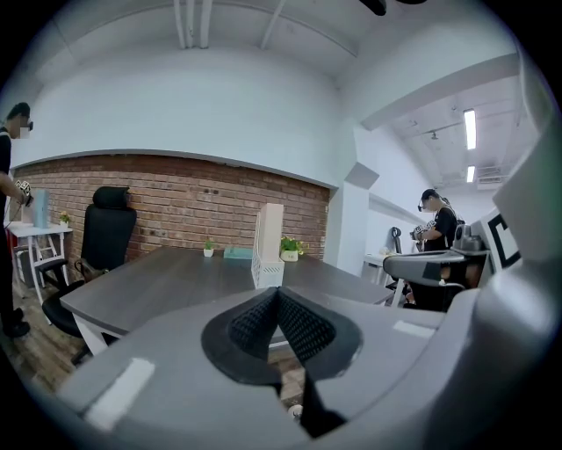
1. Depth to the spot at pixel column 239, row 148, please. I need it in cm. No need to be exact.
It's about 86 cm away.
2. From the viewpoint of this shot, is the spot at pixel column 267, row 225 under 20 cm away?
no
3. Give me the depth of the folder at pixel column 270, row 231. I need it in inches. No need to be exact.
About 17 in from the camera.
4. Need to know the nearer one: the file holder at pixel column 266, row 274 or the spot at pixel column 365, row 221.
The file holder at pixel column 266, row 274, by the look of it.
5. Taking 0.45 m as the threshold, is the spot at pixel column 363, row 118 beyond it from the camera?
yes
